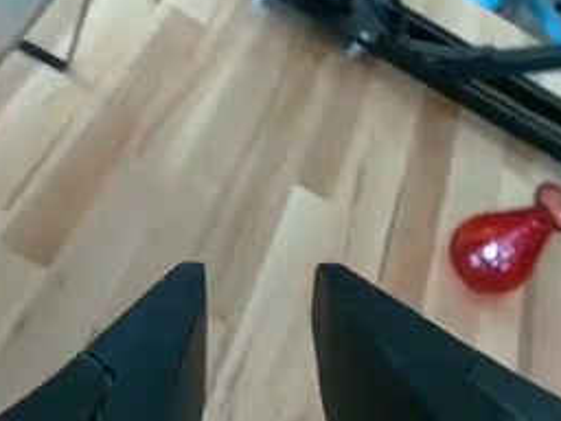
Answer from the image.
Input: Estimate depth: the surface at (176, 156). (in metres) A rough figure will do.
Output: 0.55 metres, roughly.
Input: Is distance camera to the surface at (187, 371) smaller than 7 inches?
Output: yes
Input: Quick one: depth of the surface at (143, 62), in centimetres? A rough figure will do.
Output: About 58 centimetres.
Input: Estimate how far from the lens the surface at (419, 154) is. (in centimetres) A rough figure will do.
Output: It's roughly 68 centimetres from the lens.
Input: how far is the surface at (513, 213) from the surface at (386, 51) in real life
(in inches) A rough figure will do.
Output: About 9 inches.
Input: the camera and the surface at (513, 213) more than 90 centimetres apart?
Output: no
